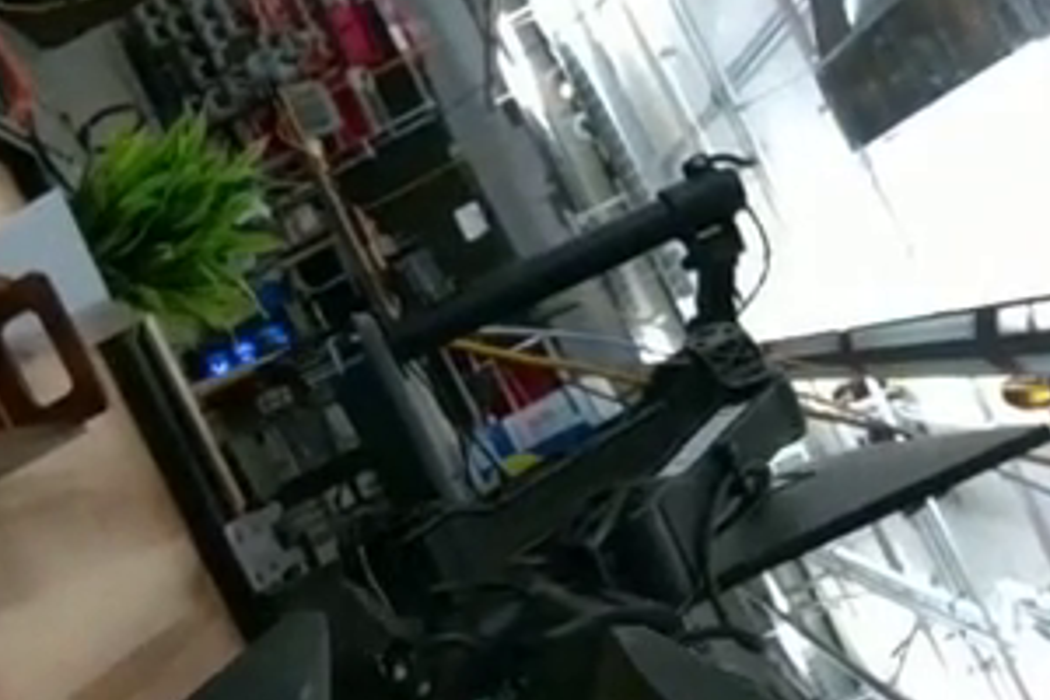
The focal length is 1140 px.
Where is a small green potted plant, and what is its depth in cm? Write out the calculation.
Location: (169, 204)
Edges: (149, 129), (203, 325)
Span in the image = sqrt((203 - 149)**2 + (325 - 129)**2) = 203 px
Real span ~ 11.4 cm
Depth = focal length * real span / span in the image = 1140 * 11.4 / 203 = 64.0 cm
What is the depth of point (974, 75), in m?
3.690
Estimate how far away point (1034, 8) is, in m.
3.396
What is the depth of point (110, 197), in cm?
61.8
